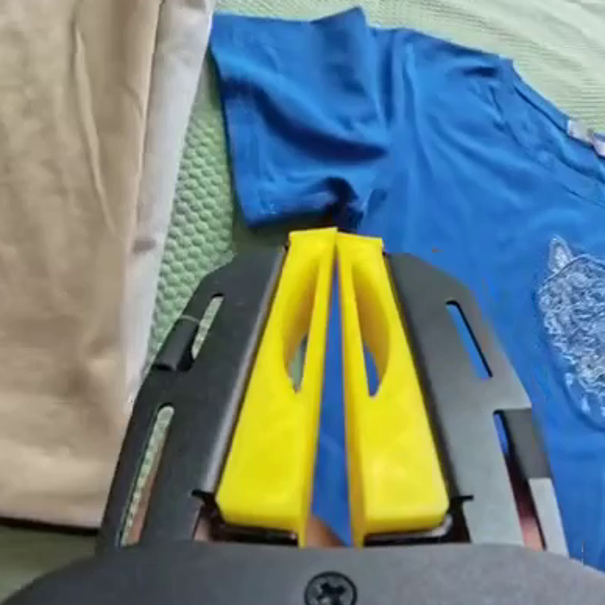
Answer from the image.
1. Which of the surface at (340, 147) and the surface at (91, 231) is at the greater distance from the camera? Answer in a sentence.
The surface at (340, 147) is more distant.
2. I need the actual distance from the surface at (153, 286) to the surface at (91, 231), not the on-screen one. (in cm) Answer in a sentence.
The distance is about 4.4 cm.
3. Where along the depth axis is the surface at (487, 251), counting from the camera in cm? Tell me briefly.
Roughly 31.9 cm from the viewpoint.
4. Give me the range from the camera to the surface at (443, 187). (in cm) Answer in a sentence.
It's about 32.2 cm away.
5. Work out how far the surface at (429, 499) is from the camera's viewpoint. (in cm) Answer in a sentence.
It's roughly 6.6 cm from the lens.
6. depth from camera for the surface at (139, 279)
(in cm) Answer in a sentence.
I'd estimate 21.3 cm.
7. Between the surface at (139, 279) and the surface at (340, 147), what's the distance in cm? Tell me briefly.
Close to 16.6 cm.
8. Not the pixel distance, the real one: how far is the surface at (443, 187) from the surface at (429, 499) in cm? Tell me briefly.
About 29.7 cm, straight-line.
